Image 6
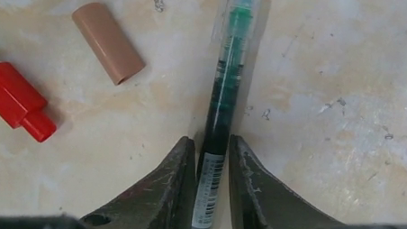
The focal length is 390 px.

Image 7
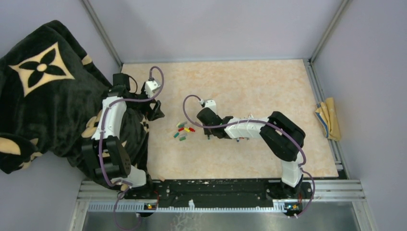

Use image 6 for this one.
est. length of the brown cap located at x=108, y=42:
3.1 centimetres.
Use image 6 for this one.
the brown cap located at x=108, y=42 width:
1.3 centimetres.
